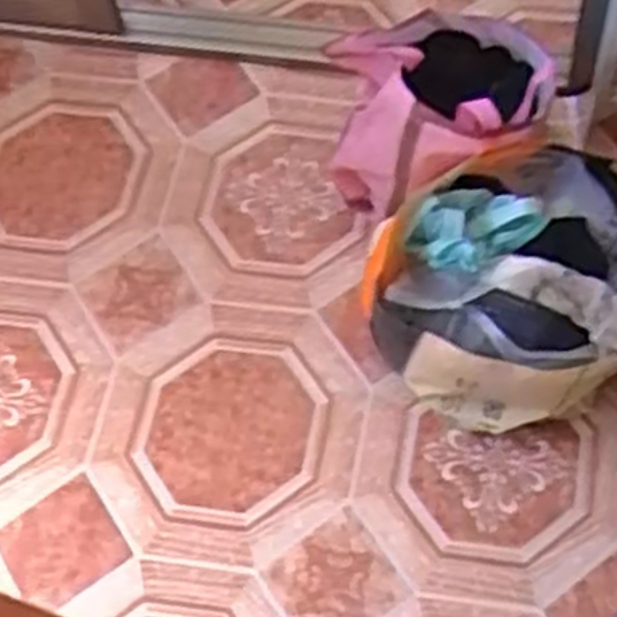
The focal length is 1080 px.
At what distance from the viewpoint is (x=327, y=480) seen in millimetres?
1230

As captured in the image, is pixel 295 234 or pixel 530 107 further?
pixel 295 234

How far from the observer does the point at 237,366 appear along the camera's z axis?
1.313 metres

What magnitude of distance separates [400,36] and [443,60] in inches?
2.61

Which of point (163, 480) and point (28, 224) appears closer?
point (163, 480)

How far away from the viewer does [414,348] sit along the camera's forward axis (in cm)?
109.9

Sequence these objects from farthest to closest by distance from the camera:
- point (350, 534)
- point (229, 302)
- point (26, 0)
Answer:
point (26, 0), point (229, 302), point (350, 534)

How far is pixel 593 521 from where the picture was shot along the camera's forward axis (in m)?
1.191

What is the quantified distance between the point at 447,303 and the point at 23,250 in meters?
0.615

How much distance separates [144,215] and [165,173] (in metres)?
0.068

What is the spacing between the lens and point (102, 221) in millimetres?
1434

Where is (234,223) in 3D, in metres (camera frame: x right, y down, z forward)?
(-0.097, -0.110, 1.437)

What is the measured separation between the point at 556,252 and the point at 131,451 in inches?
21.19

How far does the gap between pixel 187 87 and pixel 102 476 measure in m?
0.566

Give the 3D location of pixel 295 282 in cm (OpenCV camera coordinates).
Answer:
(-1.6, -3.1, 136.7)

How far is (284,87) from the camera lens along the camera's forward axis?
1504 mm

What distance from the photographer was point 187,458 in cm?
126.1

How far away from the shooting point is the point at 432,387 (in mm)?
1155

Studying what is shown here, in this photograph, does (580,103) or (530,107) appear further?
(580,103)

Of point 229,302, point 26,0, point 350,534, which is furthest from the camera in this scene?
point 26,0

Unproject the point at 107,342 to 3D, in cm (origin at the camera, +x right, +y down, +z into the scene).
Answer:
(-24.8, 4.3, 134.3)

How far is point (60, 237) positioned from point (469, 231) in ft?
1.926

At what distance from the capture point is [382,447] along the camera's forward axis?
1.245 m
